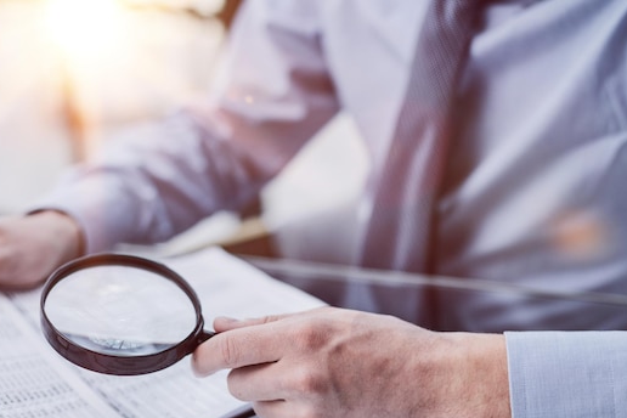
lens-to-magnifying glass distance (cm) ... 60
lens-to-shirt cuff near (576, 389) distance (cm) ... 58
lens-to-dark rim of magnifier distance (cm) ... 55
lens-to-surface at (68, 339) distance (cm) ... 55
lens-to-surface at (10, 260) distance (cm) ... 69
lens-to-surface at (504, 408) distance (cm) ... 57
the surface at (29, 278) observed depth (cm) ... 71
